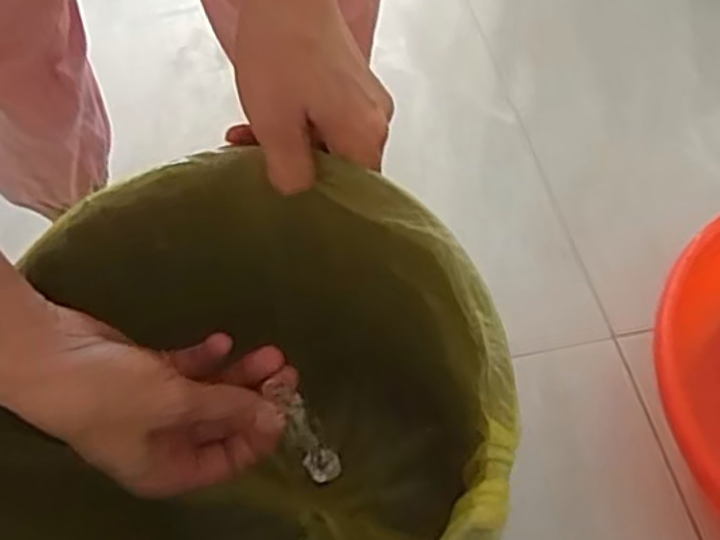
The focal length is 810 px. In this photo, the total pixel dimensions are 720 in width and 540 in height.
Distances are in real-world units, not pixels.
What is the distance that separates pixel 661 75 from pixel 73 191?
859 millimetres

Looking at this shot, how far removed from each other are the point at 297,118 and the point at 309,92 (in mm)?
13

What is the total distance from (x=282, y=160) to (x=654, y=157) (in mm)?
868

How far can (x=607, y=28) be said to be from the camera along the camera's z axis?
47.35 inches

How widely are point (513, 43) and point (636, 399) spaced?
57.4 centimetres

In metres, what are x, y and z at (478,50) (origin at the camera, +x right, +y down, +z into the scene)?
(0.174, -0.330, 1.196)

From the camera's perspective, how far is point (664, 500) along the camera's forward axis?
85.6cm

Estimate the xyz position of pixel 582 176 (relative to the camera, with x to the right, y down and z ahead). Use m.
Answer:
(0.288, -0.126, 1.072)

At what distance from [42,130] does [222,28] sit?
0.176m

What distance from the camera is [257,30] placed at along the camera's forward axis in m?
0.339

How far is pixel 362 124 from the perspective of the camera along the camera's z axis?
0.356 meters

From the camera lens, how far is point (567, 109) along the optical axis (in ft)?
3.701

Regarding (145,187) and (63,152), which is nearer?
(145,187)

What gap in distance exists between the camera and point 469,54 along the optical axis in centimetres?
118.5

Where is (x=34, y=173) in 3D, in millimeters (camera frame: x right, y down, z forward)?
(-278, -83, 669)

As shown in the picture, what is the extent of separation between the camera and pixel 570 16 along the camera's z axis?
120.3 cm

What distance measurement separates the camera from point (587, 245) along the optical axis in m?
1.004

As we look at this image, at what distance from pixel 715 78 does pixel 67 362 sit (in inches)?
43.34

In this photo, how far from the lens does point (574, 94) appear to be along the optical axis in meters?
1.146
